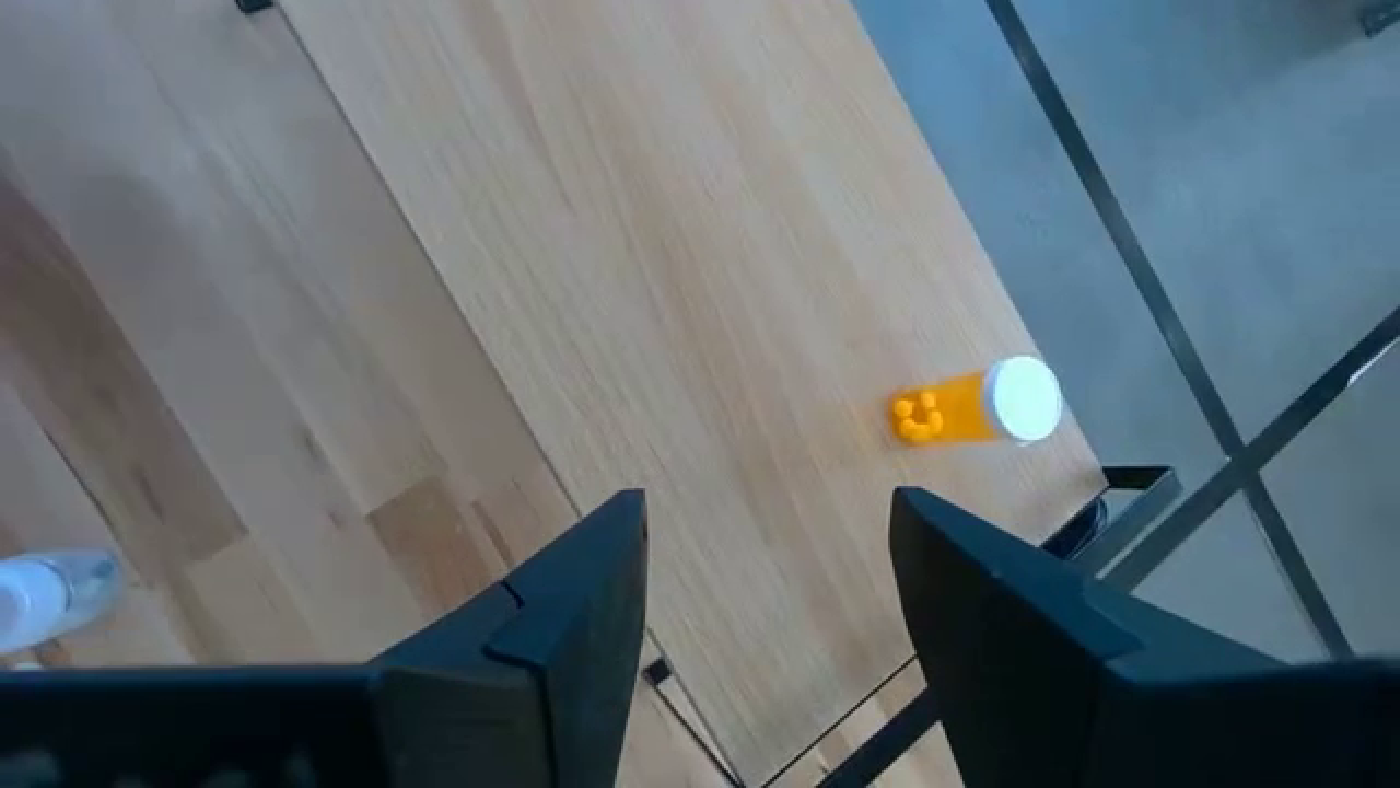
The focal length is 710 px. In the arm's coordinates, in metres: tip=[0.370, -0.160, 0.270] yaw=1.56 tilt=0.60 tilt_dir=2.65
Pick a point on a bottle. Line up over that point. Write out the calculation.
Bottle: at (60, 587)
Where the gripper would land: (627, 510)
Offset right in the image ≈ -0.196 m
Offset up in the image ≈ -0.030 m
Image right, in the arm's axes = (cos(yaw), sin(yaw)) = (cos(1.56), sin(1.56)) = (0.011, 1.000)
Image up, in the arm's axes = (-sin(yaw), cos(yaw)) = (-1.000, 0.011)
Move = offset right * image right + offset up * image up = -0.196 * (0.011, 1.000) + (-0.030) * (-1.000, 0.011) = (0.028, -0.196) m
New position = tip + move = (0.370, -0.160) + (0.028, -0.196) = (0.398, -0.356) m
Length of the move = sqrt(0.028^2 + (-0.196)^2) = 0.198 m
Already lined up (within 0.02 m)? 0.198 >= 0.02, so no
